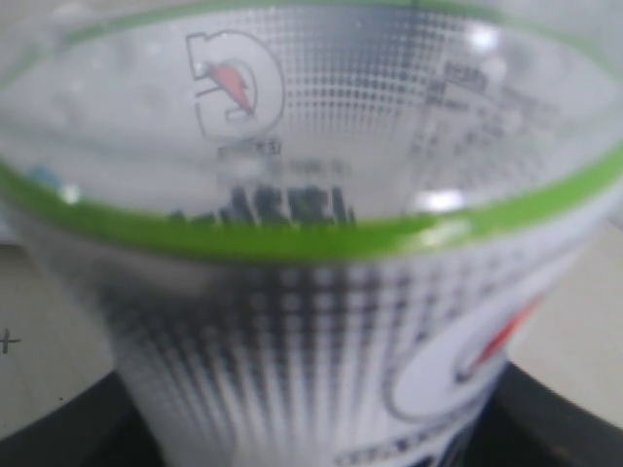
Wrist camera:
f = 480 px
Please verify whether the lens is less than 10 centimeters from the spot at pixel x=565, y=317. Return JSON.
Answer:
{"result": false}
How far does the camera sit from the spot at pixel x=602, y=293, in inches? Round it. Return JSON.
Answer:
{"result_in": 12}
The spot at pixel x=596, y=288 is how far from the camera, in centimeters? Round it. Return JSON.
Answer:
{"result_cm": 32}
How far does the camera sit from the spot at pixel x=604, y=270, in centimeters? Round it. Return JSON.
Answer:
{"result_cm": 33}
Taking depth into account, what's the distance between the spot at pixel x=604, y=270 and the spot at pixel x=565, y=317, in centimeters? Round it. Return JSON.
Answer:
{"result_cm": 7}
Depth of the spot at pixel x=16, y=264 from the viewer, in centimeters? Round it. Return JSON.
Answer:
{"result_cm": 22}
